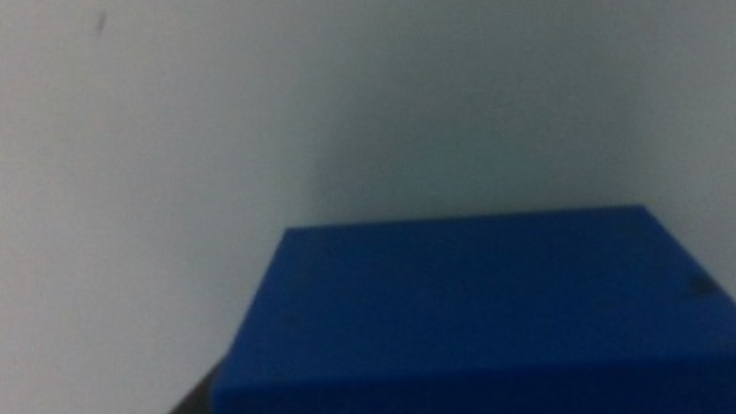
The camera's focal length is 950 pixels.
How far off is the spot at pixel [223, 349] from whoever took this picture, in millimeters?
Depth: 152 mm.

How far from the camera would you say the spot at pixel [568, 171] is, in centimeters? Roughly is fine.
I'd say 14 cm.

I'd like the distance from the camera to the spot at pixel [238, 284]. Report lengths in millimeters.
Roughly 150 mm from the viewpoint.

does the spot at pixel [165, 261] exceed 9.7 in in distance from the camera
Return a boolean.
false

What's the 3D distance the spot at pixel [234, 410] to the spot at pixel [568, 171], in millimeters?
Approximately 69 mm.

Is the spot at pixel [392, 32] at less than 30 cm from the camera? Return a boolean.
true

